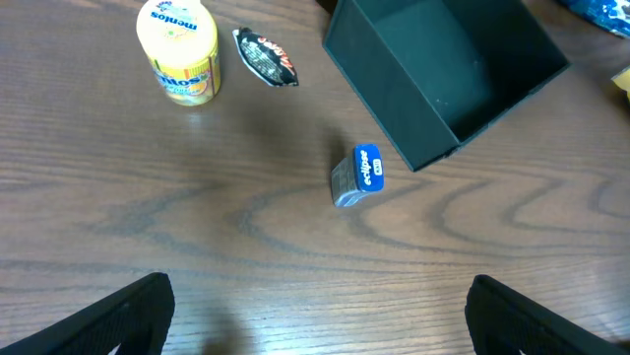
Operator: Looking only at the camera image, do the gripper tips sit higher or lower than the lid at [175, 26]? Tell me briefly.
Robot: The gripper tips are lower in the camera image.
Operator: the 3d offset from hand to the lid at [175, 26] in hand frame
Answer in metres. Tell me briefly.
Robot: You'd move 0.10 m left, 0.07 m up and 0.19 m forward.
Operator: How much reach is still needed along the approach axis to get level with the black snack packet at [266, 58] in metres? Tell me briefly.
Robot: Around 0.28 m forward.
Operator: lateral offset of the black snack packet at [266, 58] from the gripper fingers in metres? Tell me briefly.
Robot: 0.05 m left, roughly.
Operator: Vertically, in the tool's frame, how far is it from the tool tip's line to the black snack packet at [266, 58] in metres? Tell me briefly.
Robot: 0.04 m up relative to the gripper axis.
